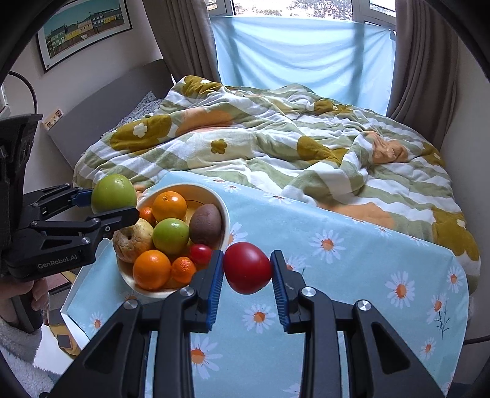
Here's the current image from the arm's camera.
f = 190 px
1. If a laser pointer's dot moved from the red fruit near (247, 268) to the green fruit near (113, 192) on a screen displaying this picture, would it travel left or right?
left
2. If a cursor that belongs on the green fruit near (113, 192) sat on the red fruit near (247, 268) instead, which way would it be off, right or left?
right
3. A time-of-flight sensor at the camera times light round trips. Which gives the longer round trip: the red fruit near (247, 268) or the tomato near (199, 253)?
the tomato
